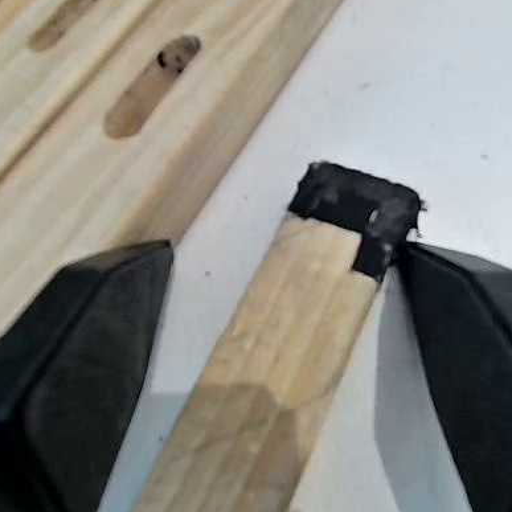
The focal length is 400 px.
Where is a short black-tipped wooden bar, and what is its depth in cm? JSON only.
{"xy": [270, 364], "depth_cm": 8.1}
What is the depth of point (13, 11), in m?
0.120
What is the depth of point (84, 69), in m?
0.108
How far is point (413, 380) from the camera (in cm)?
9.0
